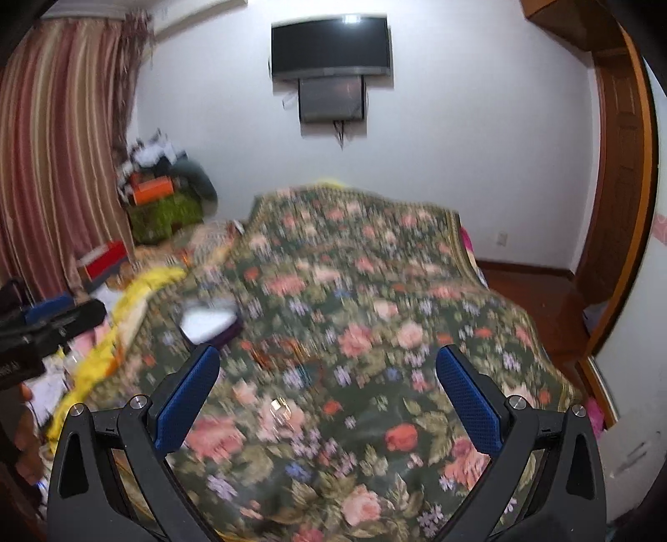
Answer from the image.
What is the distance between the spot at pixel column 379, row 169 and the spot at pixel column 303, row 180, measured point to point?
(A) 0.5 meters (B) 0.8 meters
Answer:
(A)
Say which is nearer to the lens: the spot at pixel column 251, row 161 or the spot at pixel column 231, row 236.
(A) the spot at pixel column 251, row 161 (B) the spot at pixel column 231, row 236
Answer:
(B)
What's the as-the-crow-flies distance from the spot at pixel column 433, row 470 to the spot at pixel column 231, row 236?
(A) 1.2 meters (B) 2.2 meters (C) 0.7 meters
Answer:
(A)
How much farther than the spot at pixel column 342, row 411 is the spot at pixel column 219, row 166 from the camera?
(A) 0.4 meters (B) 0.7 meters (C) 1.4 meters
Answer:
(C)
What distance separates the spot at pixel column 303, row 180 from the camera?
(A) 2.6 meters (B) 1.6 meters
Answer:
(B)
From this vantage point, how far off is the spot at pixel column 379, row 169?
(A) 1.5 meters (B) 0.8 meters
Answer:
(A)
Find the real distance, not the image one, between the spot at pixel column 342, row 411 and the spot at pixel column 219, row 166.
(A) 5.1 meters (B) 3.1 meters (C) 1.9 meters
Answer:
(C)
